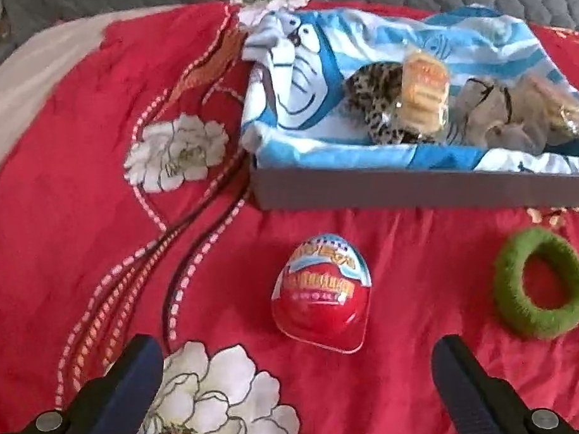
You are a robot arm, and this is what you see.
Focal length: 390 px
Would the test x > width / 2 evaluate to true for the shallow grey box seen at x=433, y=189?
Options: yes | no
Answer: yes
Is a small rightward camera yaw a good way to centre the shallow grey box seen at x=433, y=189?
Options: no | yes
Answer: yes
